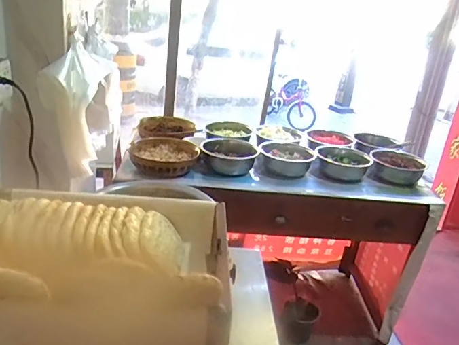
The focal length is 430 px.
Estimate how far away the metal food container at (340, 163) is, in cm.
177.1
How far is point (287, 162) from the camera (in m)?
1.69
